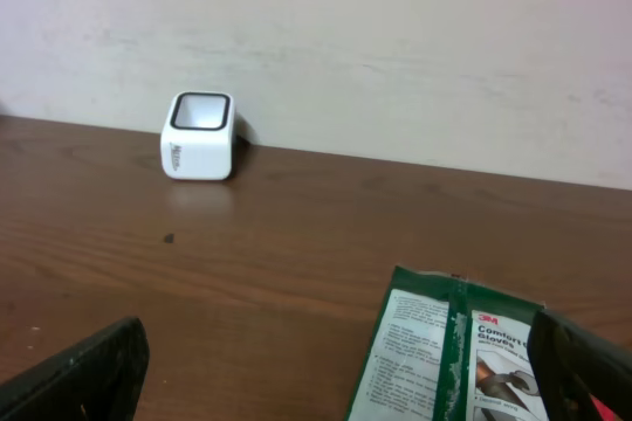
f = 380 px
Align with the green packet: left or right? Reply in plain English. For the green packet, it's right.
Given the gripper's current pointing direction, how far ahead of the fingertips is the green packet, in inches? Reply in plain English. 5.7 in or so.
